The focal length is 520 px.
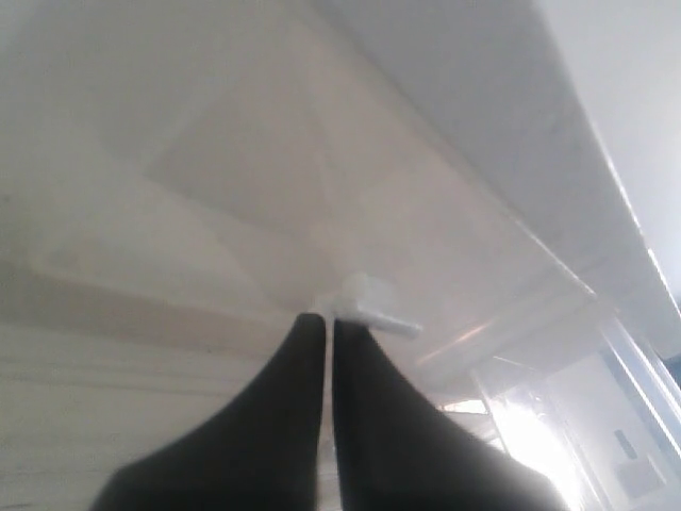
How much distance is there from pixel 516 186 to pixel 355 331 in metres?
0.042

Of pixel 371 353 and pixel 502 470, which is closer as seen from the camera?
pixel 502 470

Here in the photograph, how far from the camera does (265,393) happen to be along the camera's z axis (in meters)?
0.080

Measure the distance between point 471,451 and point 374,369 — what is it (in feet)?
0.090

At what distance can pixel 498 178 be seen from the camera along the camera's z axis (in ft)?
0.300

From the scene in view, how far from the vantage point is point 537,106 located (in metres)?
0.075

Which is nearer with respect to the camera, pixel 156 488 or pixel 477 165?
pixel 156 488

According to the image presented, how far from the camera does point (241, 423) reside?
0.071m

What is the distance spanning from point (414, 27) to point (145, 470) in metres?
0.055

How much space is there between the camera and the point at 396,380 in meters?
0.087

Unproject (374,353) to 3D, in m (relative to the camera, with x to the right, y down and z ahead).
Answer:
(0.006, 0.022, 0.096)

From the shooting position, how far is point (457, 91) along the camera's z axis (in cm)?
6.6

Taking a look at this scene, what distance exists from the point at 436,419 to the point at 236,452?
0.094 ft

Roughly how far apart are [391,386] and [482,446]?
0.068ft

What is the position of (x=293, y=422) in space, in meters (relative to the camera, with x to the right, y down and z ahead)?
(-0.006, 0.026, 0.073)

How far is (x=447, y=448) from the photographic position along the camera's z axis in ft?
0.211

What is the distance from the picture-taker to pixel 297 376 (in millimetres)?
86

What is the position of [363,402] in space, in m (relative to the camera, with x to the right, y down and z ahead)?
(0.004, 0.026, 0.079)

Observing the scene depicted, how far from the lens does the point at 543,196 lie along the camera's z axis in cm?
10.5
